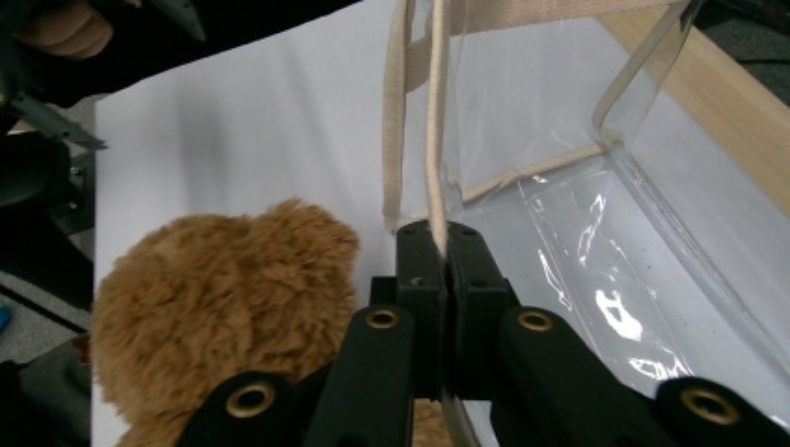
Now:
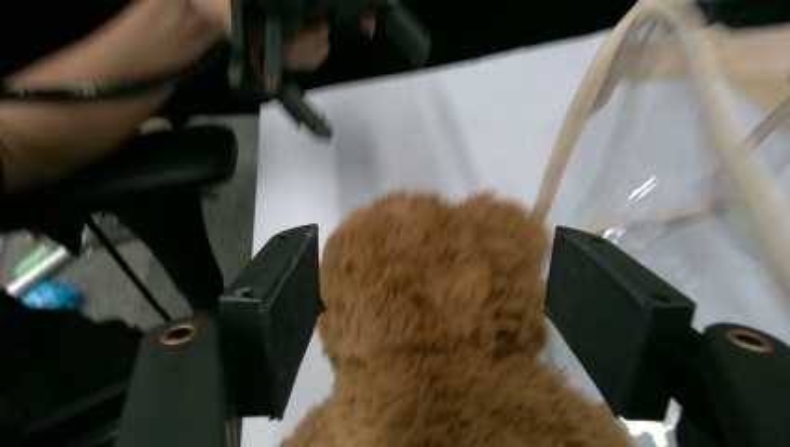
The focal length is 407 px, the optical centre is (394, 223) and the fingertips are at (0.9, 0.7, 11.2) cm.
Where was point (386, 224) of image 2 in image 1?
[143, 274]
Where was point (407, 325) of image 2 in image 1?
[163, 388]
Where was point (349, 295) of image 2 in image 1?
[106, 362]
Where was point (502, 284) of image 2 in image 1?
[277, 319]
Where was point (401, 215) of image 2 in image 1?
[165, 257]
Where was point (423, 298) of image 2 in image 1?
[178, 358]
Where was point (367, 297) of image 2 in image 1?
[120, 363]
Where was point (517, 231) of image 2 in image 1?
[305, 251]
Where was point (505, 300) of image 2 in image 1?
[282, 337]
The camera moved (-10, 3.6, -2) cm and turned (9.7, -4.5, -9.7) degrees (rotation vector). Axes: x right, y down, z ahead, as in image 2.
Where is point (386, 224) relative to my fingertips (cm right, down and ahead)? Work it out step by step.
Match in image 1: (143, 274)
Lens distortion: small
With the camera's turn undone = (143, 274) rotated by (-9.7, 4.5, 9.7) degrees = (169, 302)
Disparity in x = 169 - 386 = -217 px
Pixels from centre = 169 - 394 = -225 px
Depth = (focal length * move right - pixels from centre * move ahead) / disparity = (407 * (-10) - (-225) * (-2)) / (-217) = (-4070 - 450) / (-217) = -4520 / (-217) = 20.8 cm
Right of the camera = (x - centre x) * depth / focal length = (386 - 394) * 20.8 / 407 = -0.4 cm
Down from the camera = (y - centre y) * depth / focal length = (224 - 223) * 20.8 / 407 = 0.1 cm
From the fingertips = (right, down, depth) - fingertips = (-0.4, 0.1, 20.8) - (0.9, 0.7, 11.2) = (-1.3, -0.6, 9.6) cm
Between the fingers? no
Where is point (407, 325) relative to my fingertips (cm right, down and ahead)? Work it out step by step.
Match in image 1: (163, 388)
Lens distortion: small
With the camera's turn undone = (163, 388) rotated by (-9.7, 4.5, 9.7) degrees = (157, 423)
Disparity in x = 157 - 407 = -250 px
Pixels from centre = 157 - 394 = -237 px
Depth = (focal length * move right - pixels from centre * move ahead) / disparity = (407 * (-10) - (-237) * (-2)) / (-250) = (-4070 - 474) / (-250) = -4544 / (-250) = 18.2 cm
Right of the camera = (x - centre x) * depth / focal length = (407 - 394) * 18.2 / 407 = 0.6 cm
Down from the camera = (y - centre y) * depth / focal length = (325 - 223) * 18.2 / 407 = 4.6 cm
From the fingertips = (right, down, depth) - fingertips = (0.6, 4.6, 18.2) - (0.9, 0.7, 11.2) = (-0.3, 3.9, 7.0) cm
Between the fingers? no
